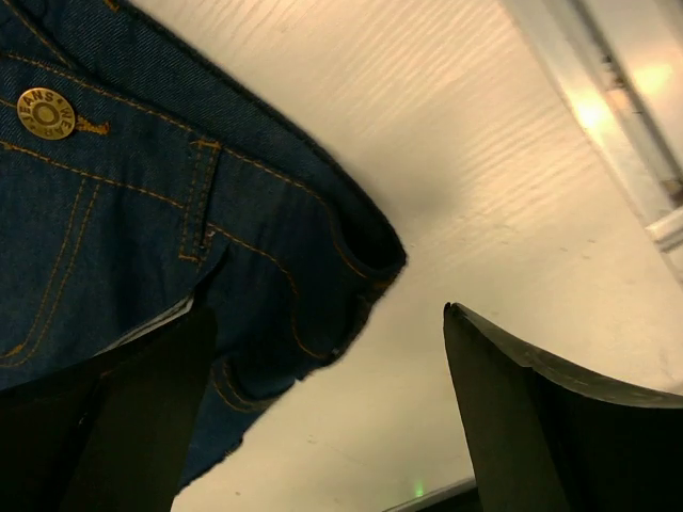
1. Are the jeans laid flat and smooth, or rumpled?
The jeans are rumpled.
2. What's the camera depth reading for the brass button near (46, 112) (centimetres)?
roughly 17.0 centimetres
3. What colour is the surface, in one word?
White
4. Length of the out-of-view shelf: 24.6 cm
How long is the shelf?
The shelf is 24.6 cm long.
5. Pixel (397, 186) is how far from the camera (centimetres)?
roughly 18.8 centimetres
6. Given pixel (578, 426) and pixel (503, 258), return the one farther from the camera.
pixel (503, 258)
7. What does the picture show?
A close view of dark blue jeans lying on a pale surface, with two dark gripper fingers at the bottom of the frame.
